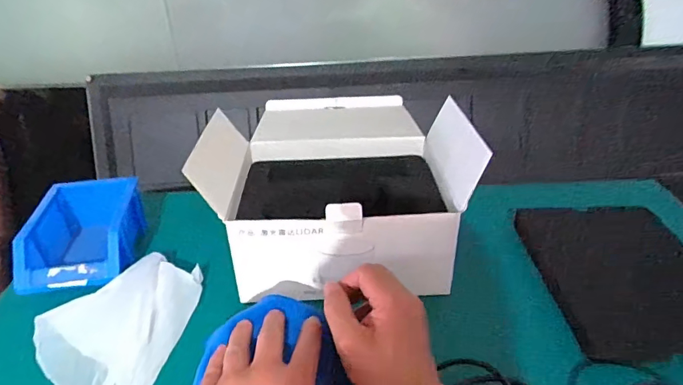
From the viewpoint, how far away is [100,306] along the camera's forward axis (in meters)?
0.49

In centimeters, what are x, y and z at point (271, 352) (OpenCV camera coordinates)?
(-5.6, 12.9, 36.6)

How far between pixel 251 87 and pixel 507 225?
62.6 cm

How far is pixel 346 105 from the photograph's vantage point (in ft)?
2.75

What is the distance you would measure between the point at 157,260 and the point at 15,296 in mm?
156

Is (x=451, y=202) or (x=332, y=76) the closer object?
(x=451, y=202)

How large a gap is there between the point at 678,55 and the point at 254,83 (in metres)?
0.93

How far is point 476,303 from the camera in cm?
66.0

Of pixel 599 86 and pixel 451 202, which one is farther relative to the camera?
pixel 599 86

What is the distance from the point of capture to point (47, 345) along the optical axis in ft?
1.56

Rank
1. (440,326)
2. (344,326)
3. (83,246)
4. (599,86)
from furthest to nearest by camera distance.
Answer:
(599,86) > (440,326) > (83,246) > (344,326)

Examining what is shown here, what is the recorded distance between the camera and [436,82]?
1.00 m

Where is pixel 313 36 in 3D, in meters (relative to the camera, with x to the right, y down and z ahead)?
(-0.146, -0.822, 2.398)

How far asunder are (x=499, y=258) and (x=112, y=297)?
1.663ft

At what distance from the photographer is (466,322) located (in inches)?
25.92

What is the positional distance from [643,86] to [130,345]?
101.1 centimetres

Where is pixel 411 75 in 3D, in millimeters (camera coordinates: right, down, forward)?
(156, -258, 1009)

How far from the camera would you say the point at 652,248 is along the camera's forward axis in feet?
1.90

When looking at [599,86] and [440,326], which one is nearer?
[440,326]

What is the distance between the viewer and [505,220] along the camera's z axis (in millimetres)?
694

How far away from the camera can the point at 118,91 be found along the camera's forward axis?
0.98 metres

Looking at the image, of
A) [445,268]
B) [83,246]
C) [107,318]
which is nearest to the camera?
[107,318]

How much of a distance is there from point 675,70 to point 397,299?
92.1 centimetres
